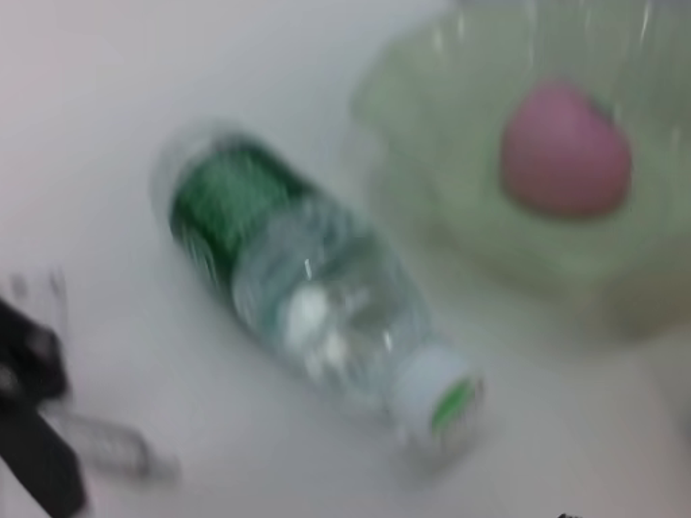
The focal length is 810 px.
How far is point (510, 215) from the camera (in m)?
0.372
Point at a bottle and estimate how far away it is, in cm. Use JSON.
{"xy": [312, 282], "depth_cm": 29.6}
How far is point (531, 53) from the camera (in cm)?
45.4
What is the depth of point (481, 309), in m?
0.356
